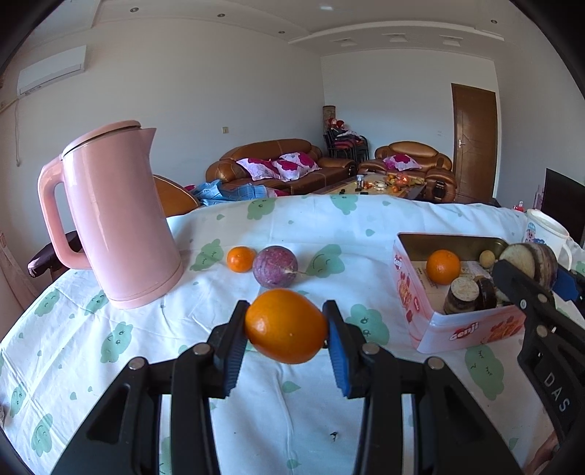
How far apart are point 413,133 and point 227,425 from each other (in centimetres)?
445.1

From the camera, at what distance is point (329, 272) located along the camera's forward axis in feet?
0.924

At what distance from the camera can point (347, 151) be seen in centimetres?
360.7

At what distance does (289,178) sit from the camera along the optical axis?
2.482m

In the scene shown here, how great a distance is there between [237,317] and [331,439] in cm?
11.1

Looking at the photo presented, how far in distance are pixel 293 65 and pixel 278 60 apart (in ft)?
1.255

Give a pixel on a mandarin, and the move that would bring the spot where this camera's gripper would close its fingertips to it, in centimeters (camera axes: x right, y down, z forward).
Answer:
(240, 258), offset (-5.9, -2.3, 15.7)

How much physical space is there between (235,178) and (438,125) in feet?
11.785

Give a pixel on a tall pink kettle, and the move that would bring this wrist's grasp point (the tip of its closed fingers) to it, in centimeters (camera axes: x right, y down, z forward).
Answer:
(117, 219), offset (-20.0, -7.1, 7.9)

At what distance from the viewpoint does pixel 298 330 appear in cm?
9.1

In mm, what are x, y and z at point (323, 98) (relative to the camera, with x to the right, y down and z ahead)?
(760, -3117, 3805)

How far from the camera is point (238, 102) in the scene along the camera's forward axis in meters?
2.518

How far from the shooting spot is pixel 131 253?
0.751 feet

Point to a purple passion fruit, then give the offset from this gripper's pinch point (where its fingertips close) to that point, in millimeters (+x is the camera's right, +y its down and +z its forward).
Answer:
[275, 271], offset (-11, -12, 110)

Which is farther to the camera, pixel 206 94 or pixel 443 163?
pixel 443 163

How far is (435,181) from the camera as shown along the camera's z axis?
2.516 metres

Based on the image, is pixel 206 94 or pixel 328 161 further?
pixel 328 161

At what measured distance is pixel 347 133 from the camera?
3602 millimetres

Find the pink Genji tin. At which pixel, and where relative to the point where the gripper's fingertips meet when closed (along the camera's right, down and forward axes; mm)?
(457, 329), offset (143, 31, 6)

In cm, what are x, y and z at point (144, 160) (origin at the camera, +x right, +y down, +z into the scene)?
(-17.9, -11.3, 22.5)

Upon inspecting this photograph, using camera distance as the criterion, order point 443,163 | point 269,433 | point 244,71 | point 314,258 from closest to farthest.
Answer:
1. point 269,433
2. point 314,258
3. point 244,71
4. point 443,163
